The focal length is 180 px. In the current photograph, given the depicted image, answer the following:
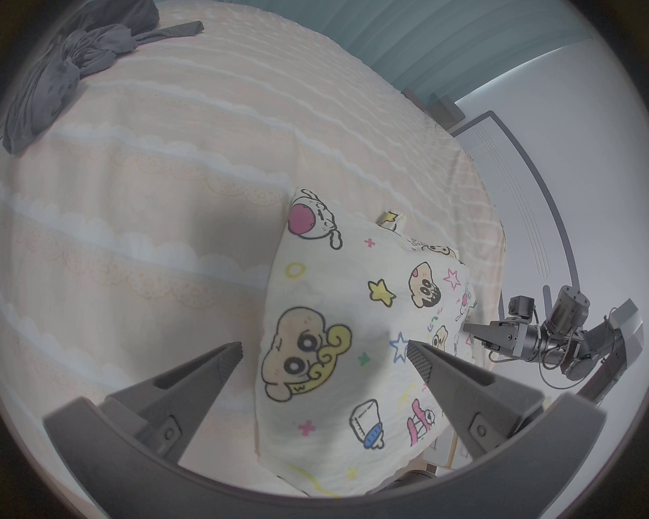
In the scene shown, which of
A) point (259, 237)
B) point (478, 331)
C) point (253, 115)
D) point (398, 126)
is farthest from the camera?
point (398, 126)

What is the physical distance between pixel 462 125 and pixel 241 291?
167.7 centimetres

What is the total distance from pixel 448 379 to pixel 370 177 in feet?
0.73

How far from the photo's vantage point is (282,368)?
0.230ft

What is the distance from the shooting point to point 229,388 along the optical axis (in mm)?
80

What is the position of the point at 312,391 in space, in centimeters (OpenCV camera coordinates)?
(-0.5, 5.9, 6.8)

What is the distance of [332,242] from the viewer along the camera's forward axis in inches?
4.27

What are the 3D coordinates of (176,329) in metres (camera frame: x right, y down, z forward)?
(-0.081, 0.039, 0.075)

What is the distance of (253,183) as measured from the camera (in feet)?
0.40

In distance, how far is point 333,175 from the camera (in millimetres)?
174

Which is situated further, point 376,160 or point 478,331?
point 376,160

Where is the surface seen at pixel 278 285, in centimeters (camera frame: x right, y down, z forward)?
(-2.5, 1.4, 9.3)

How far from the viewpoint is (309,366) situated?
0.236 ft

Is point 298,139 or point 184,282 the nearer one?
point 184,282

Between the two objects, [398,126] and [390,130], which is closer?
[390,130]

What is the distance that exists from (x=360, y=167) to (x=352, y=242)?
0.469 ft

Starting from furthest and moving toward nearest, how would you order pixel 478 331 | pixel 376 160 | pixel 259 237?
pixel 376 160 > pixel 478 331 > pixel 259 237

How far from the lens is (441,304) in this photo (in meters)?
0.14

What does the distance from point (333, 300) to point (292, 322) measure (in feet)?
0.08

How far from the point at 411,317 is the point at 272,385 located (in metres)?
0.10

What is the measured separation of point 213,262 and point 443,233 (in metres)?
0.39

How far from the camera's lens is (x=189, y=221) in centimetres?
9.2

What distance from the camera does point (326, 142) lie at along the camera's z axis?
0.18 m
